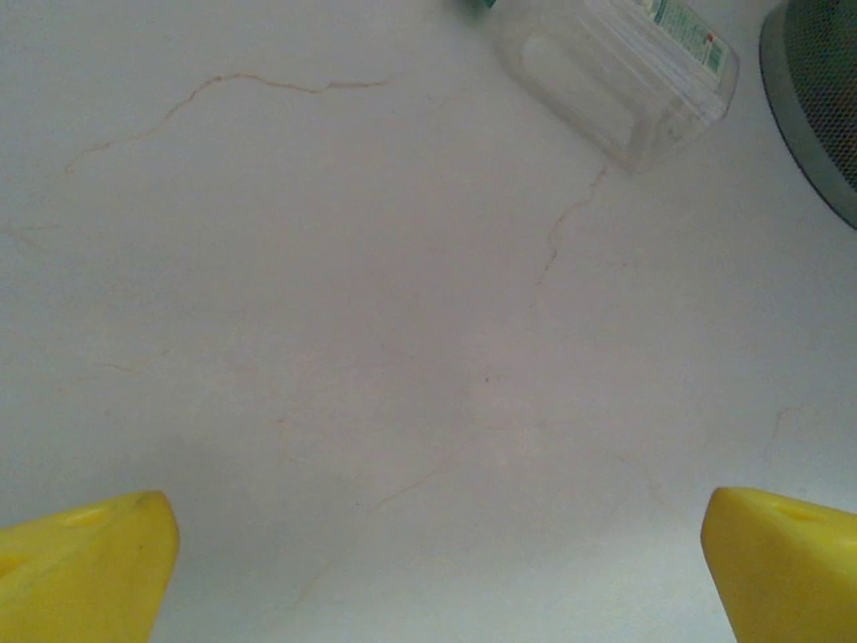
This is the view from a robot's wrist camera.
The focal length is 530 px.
Projected onto the approach axis, the distance from the fingertips to the bottle comes to 19.3 cm.
Compared with the fingertips, the bottle sits off to the side by 9.0 cm right.
